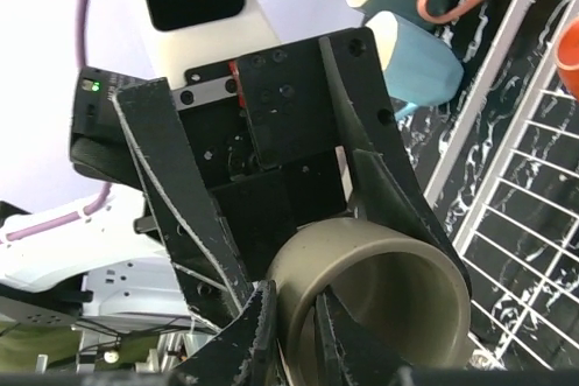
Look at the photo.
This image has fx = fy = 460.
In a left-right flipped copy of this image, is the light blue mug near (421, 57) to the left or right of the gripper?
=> left
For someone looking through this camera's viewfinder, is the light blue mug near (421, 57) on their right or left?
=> right
